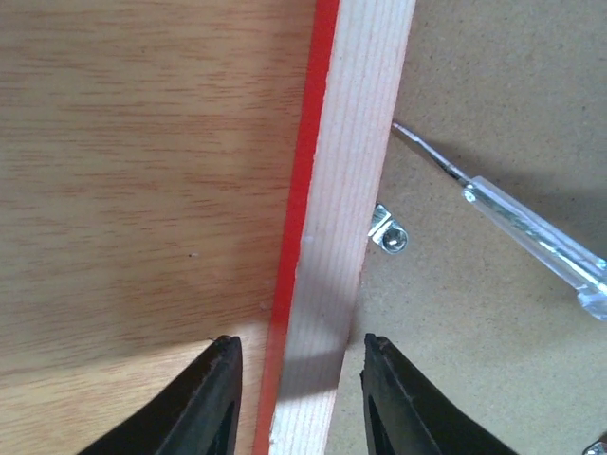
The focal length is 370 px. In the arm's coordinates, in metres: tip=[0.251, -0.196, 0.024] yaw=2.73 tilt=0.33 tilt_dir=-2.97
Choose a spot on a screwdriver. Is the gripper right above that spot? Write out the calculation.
Screwdriver: pixel (580, 267)
Going straight down, the gripper lands at: (302, 356)
Offset right in the image ≈ 0.058 m
Offset up in the image ≈ 0.027 m
Image right, in the arm's axes = (cos(yaw), sin(yaw)) = (cos(2.73), sin(2.73)) = (-0.916, 0.400)
Image up, in the arm's axes = (-sin(yaw), cos(yaw)) = (-0.400, -0.916)
Move = offset right × image right + offset up × image up = 0.058 × (-0.916, 0.400) + 0.027 × (-0.400, -0.916) = (-0.064, -0.002) m
New position = tip + move = (0.251, -0.196) + (-0.064, -0.002) = (0.187, -0.198) m
Distance to move = √((-0.064)² + (-0.002)²) = 0.064 m
Lined up (within 0.02 m)? 0.064 ≥ 0.02, so no
